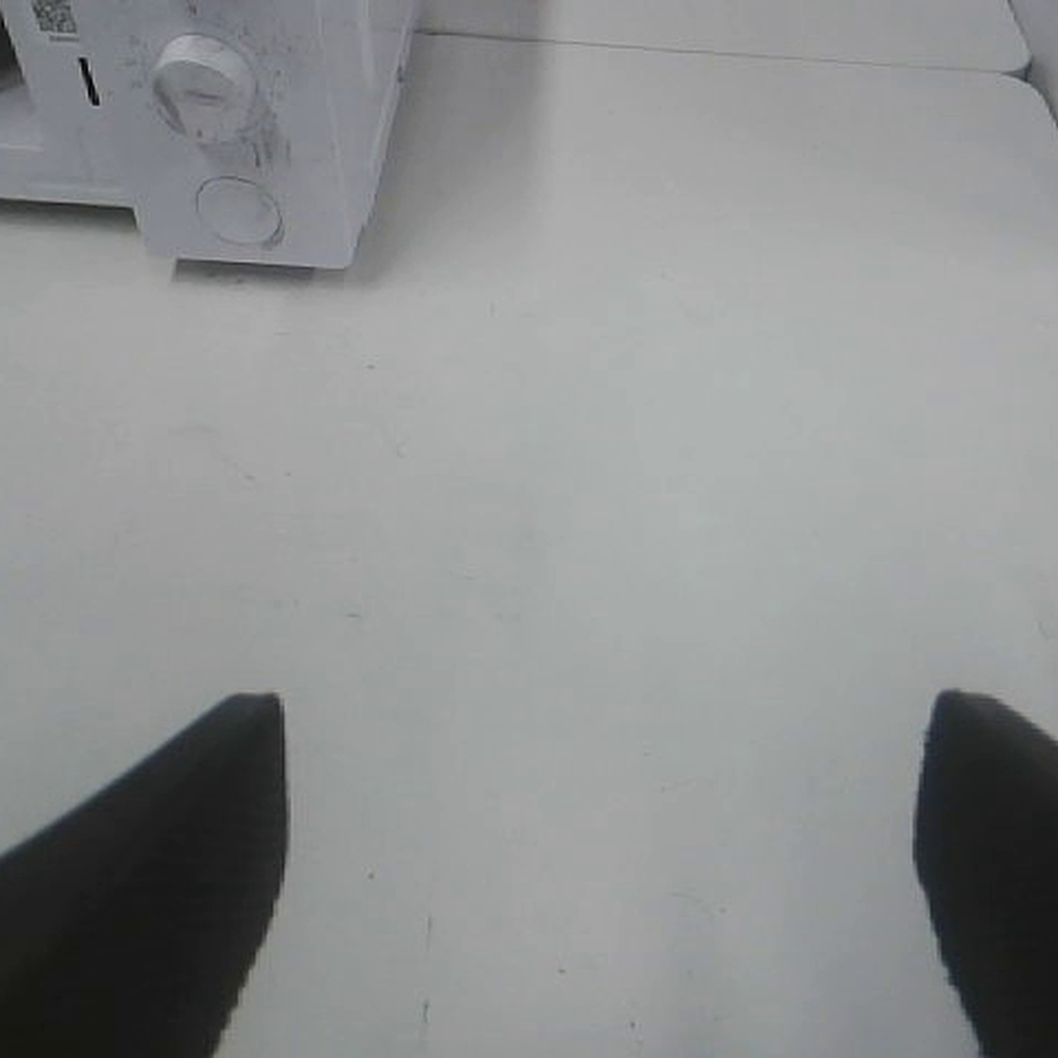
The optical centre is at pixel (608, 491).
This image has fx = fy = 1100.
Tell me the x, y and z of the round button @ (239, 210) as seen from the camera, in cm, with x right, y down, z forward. (-16.1, -12.0, 48.2)
